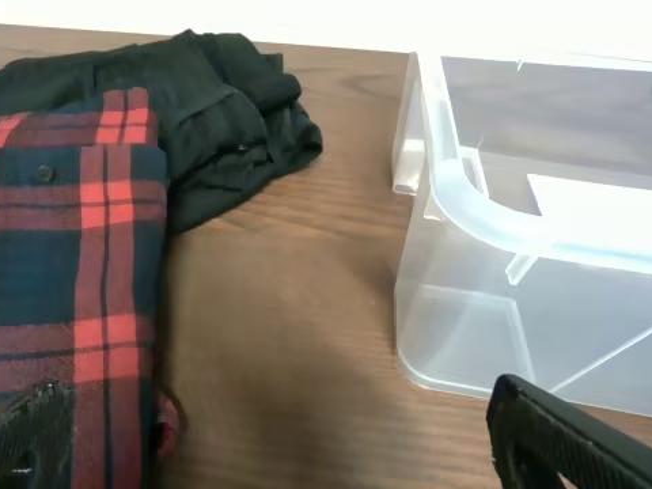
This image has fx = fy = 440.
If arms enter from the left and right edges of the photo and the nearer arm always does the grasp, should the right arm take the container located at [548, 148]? yes
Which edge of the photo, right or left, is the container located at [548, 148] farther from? left
